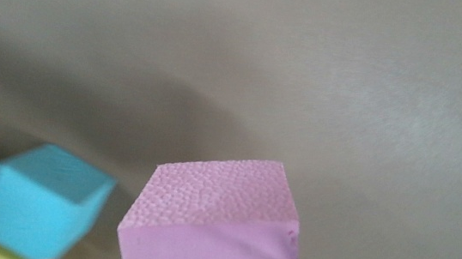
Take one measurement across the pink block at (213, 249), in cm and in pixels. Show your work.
Real span: about 5.9 cm
Endpoints: (120, 249), (297, 249)
Apparent span = 297 - 120 = 177 px
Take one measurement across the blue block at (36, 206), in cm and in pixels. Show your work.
Real span: about 8.1 cm
Endpoints: (12, 250), (66, 152)
Apparent span = sqrt((66 - 12)^2 + (250 - 152)^2) = 112 px
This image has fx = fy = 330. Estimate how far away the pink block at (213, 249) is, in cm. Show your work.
Distance = focal length * real span / apparent span = 330 * 5.9 / 177 = 11.0 cm
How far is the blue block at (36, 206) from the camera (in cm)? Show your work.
Distance = focal length * real span / apparent span = 330 * 8.1 / 112 = 23.9 cm
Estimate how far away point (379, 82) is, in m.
0.25
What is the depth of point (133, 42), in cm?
25.8
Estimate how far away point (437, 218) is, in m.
0.27
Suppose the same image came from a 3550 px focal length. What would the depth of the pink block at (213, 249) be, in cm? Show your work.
Distance = focal length * real span / apparent span = 3550 * 5.9 / 177 = 118.3 cm
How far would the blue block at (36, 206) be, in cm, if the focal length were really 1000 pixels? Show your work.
Distance = focal length * real span / apparent span = 1000 * 8.1 / 112 = 72.3 cm
